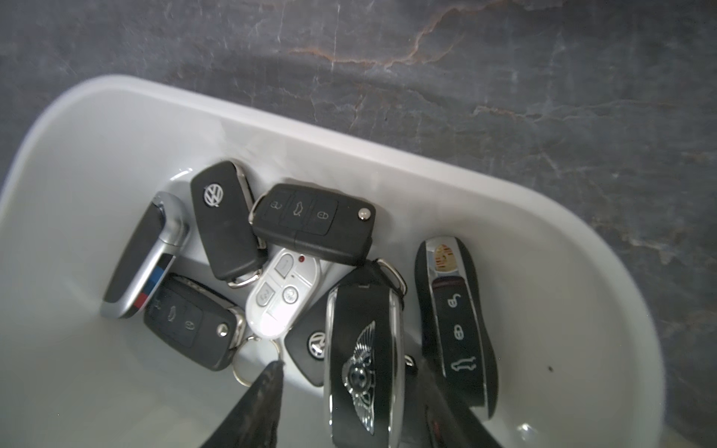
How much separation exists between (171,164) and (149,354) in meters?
0.117

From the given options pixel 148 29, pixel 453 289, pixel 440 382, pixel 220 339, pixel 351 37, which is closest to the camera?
pixel 440 382

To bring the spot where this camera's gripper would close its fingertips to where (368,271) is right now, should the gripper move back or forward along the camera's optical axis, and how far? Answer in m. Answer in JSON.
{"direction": "forward", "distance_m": 0.033}

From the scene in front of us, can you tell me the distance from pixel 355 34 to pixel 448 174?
132 mm

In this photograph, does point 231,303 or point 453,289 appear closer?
point 453,289

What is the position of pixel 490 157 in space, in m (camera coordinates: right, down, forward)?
(0.077, -0.034, 0.139)

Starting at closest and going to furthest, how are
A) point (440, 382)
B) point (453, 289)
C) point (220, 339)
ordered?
point (440, 382), point (453, 289), point (220, 339)

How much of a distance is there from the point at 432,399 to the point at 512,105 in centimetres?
14.3

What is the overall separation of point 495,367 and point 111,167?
0.218 meters

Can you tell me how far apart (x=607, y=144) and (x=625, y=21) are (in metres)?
0.064

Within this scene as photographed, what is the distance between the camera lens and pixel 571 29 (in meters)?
0.138

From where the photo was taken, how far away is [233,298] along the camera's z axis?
0.150 metres

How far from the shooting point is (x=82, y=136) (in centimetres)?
12.2

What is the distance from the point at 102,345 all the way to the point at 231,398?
0.086 meters

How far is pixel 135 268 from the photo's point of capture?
5.58 inches

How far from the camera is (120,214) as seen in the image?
0.507ft

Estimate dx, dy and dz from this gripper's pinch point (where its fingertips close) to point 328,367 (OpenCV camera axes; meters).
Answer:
(-0.011, 0.008, 0.014)

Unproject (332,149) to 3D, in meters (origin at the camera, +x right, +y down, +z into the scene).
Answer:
(-0.007, -0.024, 0.088)

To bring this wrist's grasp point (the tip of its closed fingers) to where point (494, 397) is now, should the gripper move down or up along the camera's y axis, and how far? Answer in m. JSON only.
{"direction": "down", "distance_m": 0.020}

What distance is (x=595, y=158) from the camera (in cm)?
13.0

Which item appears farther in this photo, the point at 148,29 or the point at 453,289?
the point at 148,29

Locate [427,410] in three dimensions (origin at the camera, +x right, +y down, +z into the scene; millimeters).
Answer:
(26, 59, 84)

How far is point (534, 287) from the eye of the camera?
98 millimetres

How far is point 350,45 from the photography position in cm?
16.1

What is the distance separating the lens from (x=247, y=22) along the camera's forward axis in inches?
7.01

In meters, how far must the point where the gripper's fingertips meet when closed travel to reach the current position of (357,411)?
0.025

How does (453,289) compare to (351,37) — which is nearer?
(453,289)
